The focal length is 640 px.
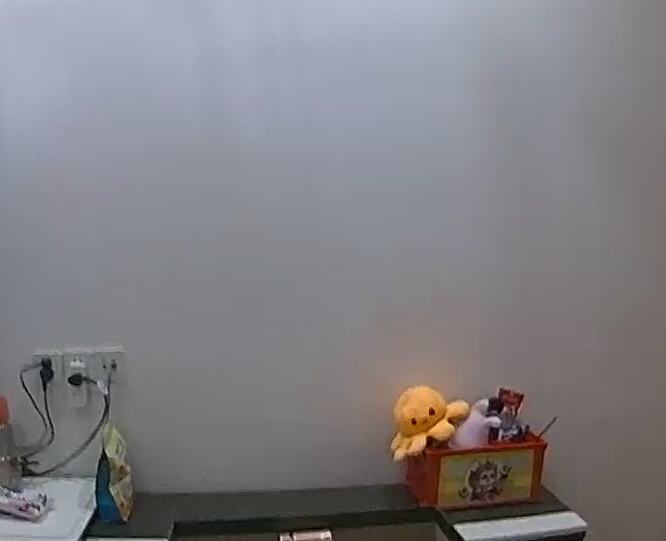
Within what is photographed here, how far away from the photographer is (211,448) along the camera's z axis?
1514mm

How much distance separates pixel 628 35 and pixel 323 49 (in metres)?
0.946

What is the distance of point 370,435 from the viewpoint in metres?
1.572

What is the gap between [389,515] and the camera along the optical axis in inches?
23.61

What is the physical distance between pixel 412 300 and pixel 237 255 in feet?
1.463

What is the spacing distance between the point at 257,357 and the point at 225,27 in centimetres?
83.2

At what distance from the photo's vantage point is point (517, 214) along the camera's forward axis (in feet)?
5.325

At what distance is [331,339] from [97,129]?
772 mm

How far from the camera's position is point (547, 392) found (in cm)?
164.5

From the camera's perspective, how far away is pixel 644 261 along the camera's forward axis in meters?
1.688

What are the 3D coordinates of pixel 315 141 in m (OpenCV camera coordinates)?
(-0.034, -0.315, 1.542)

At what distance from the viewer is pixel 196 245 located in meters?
1.501

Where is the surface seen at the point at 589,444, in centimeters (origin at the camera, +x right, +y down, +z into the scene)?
(75.2, 45.8, 167.1)

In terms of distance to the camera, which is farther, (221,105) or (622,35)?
(622,35)

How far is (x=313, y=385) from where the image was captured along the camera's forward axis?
60.93 inches

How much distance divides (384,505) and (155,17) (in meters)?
1.322

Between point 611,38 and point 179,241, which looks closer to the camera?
point 179,241

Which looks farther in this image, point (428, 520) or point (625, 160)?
point (625, 160)

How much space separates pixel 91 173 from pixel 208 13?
0.506 m

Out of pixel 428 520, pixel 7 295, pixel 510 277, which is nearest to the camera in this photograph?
pixel 428 520

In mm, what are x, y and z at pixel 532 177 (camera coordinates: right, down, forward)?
(536, -257, 1630)

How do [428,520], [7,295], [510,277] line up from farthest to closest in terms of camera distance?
1. [510,277]
2. [7,295]
3. [428,520]

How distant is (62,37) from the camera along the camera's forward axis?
1449 millimetres
